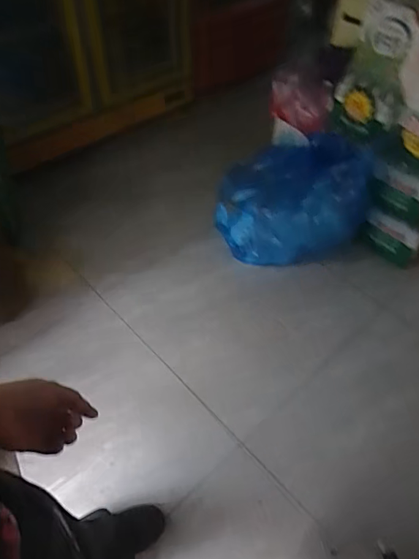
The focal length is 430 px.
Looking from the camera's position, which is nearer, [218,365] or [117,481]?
[117,481]

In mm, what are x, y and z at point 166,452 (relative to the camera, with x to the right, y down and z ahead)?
(-133, 541, 1344)

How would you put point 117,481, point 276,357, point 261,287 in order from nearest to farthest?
1. point 117,481
2. point 276,357
3. point 261,287

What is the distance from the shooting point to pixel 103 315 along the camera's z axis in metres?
1.664

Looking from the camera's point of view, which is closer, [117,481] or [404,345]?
[117,481]

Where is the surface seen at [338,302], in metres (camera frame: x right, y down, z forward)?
(0.503, 0.090, 1.673)

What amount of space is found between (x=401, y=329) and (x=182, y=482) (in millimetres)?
978

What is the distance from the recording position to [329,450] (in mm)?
1344

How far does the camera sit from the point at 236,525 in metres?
1.186

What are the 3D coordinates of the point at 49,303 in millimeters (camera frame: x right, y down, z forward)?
(-593, 90, 1592)

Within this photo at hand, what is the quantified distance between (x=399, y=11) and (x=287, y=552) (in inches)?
66.80

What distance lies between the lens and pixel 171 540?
3.799 ft

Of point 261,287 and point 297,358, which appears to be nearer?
point 297,358

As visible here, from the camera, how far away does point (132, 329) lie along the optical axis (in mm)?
1629

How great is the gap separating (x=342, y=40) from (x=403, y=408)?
5.060 ft

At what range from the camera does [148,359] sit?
1546 millimetres

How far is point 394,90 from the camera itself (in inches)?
62.74

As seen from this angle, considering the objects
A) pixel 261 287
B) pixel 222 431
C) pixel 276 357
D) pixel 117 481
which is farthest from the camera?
pixel 261 287

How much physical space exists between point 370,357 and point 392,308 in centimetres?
27.3

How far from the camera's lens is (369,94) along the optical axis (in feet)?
5.461

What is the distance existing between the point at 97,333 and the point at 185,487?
63.7cm

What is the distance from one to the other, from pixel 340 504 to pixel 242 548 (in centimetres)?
32.1

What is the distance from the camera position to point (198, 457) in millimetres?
1340
